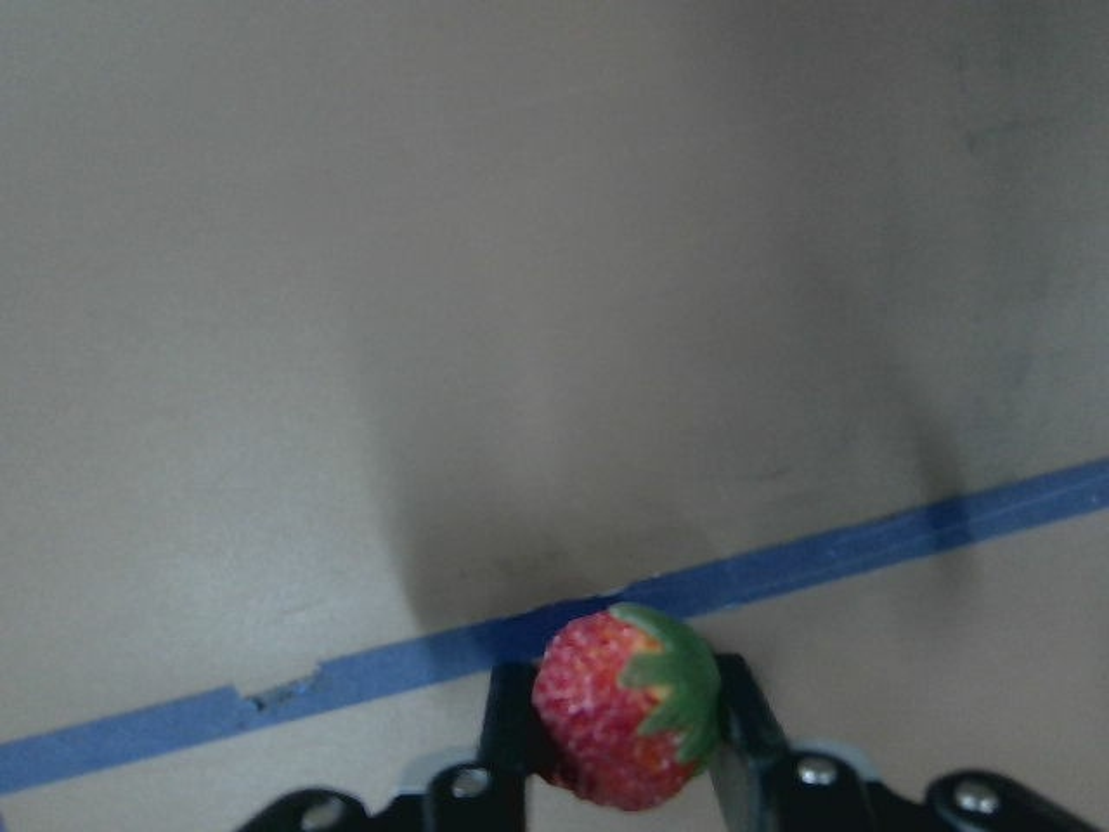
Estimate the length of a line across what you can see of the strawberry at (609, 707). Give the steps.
Real span ≈ 3.1 cm
Opposite edges: (536, 707), (718, 707)
Apparent span = 718 - 536 = 182 px
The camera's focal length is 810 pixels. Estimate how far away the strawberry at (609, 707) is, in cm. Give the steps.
Depth = focal length × real span / apparent span = 810 × 3.1 / 182 = 13.8 cm
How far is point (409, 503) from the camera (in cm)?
14.6
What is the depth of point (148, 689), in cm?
14.8
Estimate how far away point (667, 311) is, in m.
0.14
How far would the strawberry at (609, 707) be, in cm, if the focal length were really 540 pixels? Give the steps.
Depth = focal length × real span / apparent span = 540 × 3.1 / 182 = 9.2 cm
